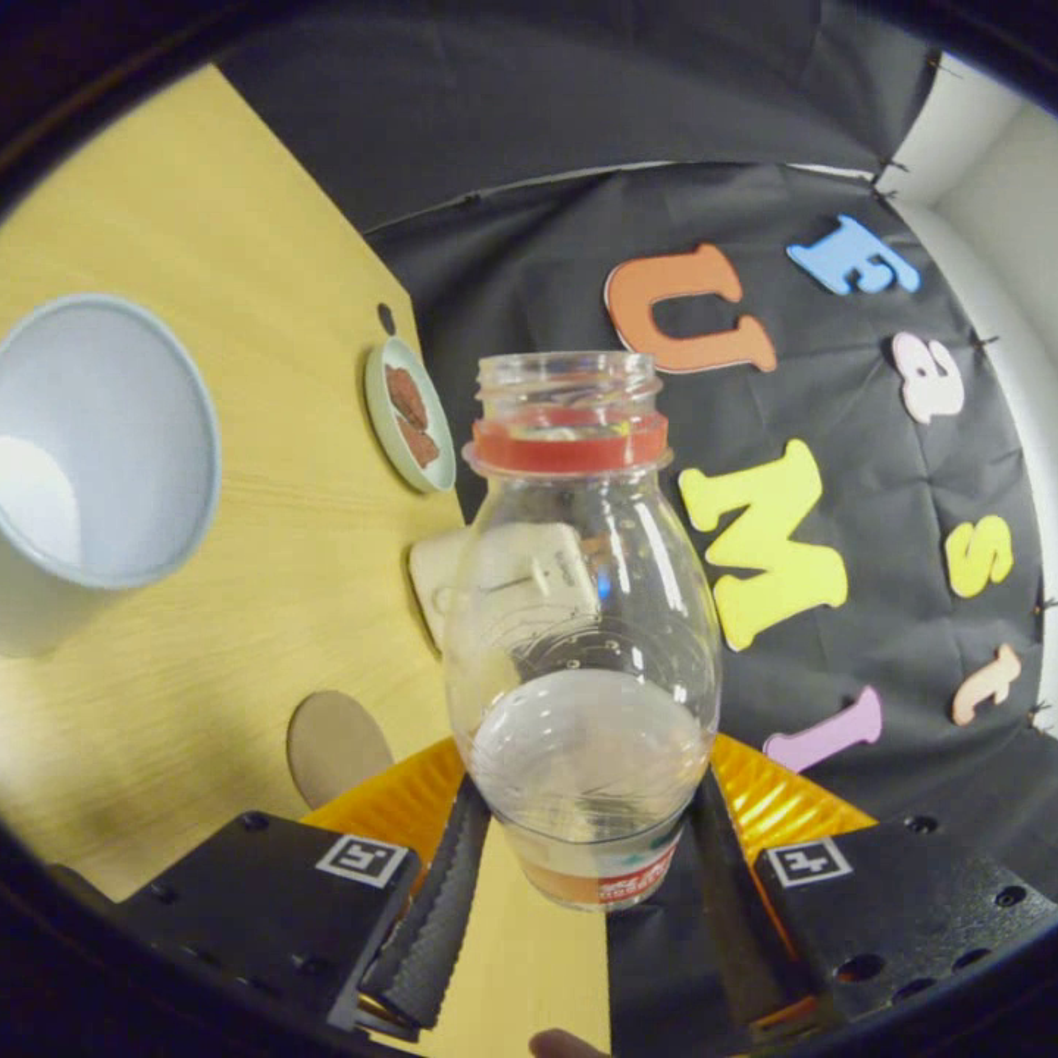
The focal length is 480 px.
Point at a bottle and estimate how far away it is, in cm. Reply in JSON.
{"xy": [584, 666], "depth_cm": 8.6}
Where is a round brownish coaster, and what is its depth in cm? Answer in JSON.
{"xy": [335, 739], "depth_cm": 24.0}
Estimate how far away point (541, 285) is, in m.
0.759
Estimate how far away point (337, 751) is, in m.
0.235
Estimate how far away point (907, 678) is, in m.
0.845
